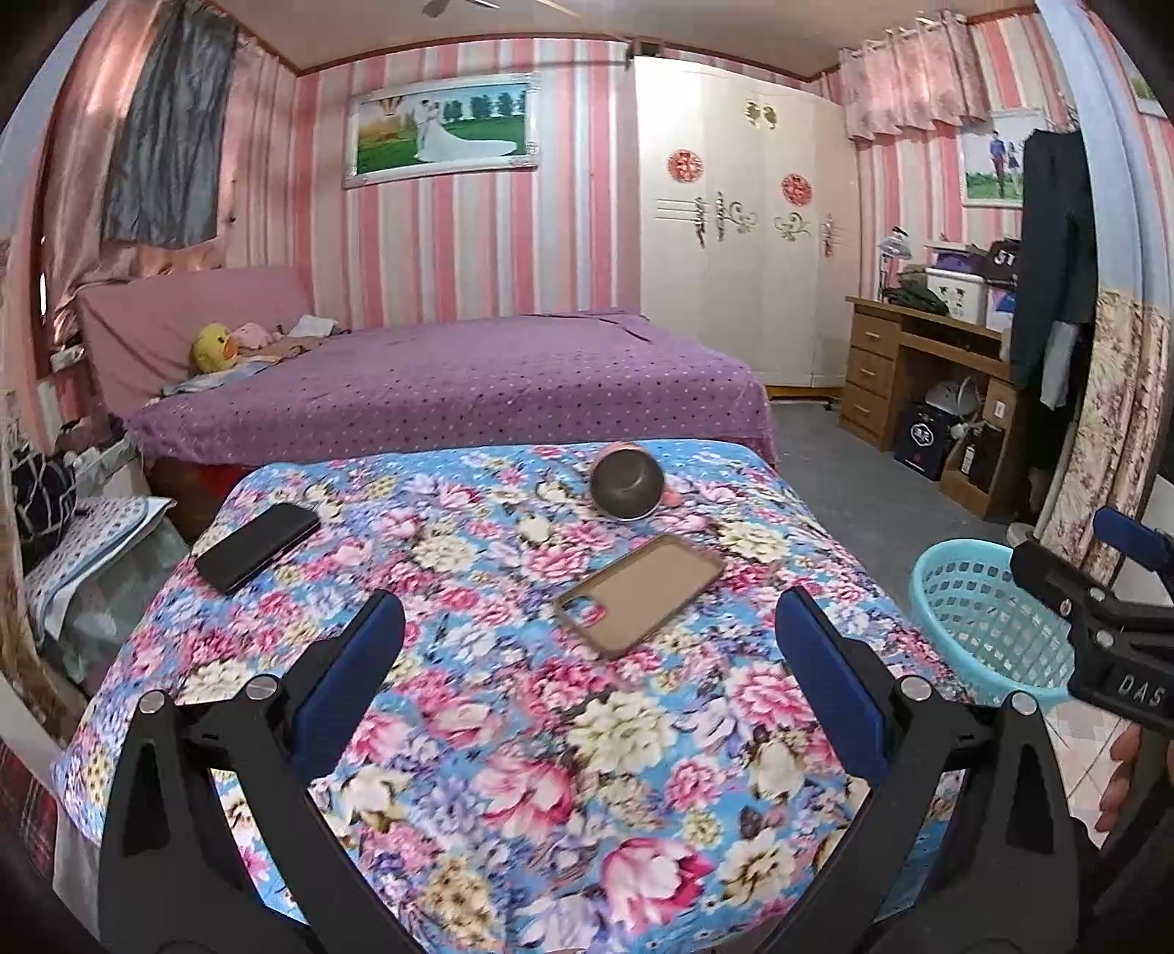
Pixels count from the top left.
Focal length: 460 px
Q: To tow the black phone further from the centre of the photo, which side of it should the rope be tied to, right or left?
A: left
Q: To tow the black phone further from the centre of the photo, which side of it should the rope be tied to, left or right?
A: left
